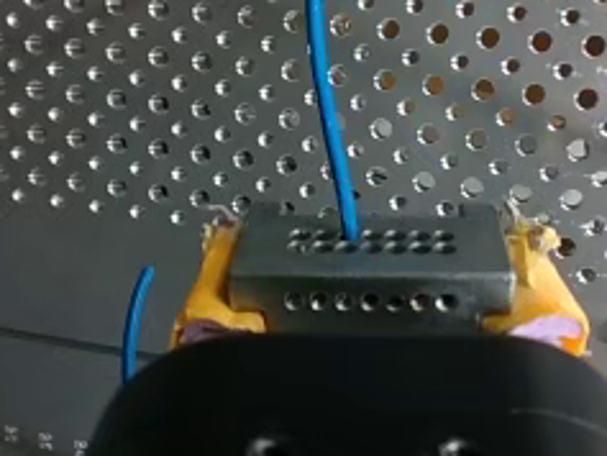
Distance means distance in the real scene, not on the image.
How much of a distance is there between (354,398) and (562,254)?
0.876 feet

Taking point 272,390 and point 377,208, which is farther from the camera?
point 377,208

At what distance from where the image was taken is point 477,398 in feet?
0.262

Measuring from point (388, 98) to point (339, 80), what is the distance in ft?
0.081

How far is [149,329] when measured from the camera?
390 mm

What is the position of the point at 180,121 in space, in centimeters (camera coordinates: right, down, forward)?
(-5.7, -4.9, 36.3)

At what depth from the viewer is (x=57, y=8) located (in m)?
0.368

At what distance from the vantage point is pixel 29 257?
406mm

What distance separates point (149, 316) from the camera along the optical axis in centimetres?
38.6

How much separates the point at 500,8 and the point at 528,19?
0.012m

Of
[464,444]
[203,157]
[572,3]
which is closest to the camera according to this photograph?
[464,444]

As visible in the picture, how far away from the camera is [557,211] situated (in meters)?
0.320

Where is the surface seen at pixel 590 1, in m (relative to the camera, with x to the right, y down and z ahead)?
(0.113, -0.090, 0.296)

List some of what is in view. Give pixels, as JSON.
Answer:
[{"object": "grey connector", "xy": [367, 249]}, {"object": "blue cable", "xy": [323, 85]}]

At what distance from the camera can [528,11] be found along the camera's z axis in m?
0.304

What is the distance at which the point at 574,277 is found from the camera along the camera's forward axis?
32.4 centimetres

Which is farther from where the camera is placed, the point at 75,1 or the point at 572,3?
the point at 75,1
